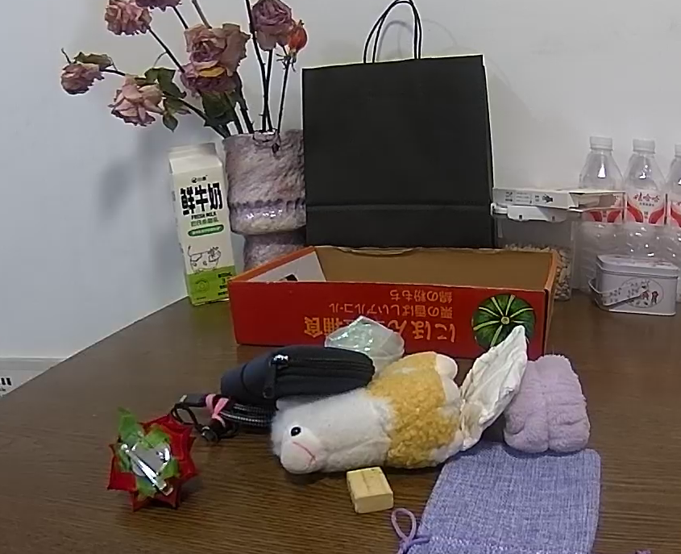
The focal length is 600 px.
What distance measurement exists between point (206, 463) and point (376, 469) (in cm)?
12.4

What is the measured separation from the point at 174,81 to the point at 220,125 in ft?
0.41

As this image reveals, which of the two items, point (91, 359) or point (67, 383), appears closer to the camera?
point (67, 383)

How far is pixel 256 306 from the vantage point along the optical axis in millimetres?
625

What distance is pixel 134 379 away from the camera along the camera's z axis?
1.877 ft

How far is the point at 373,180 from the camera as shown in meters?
0.81

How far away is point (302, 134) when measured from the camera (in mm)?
855

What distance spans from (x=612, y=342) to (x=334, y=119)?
1.506ft

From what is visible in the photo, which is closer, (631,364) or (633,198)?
(631,364)

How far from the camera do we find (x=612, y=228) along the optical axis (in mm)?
774

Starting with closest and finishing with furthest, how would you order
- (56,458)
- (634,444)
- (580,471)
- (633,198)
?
1. (580,471)
2. (634,444)
3. (56,458)
4. (633,198)

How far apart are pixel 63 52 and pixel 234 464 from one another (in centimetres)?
97.6

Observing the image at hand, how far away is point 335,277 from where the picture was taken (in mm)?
831

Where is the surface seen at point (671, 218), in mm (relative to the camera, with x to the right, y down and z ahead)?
(451, -105, 740)

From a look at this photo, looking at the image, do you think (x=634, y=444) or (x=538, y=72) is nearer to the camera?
(x=634, y=444)

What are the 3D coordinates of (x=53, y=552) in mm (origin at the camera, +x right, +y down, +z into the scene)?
(-170, 151, 292)

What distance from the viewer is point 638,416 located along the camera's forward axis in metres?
0.42

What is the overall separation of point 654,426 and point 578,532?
16.9 cm

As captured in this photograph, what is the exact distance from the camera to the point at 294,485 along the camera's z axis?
0.35m

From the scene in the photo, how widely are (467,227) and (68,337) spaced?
863 mm

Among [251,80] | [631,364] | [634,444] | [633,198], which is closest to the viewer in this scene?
[634,444]

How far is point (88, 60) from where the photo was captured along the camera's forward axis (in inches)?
32.39

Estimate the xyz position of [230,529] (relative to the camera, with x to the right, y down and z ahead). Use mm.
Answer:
(-62, 139, 309)
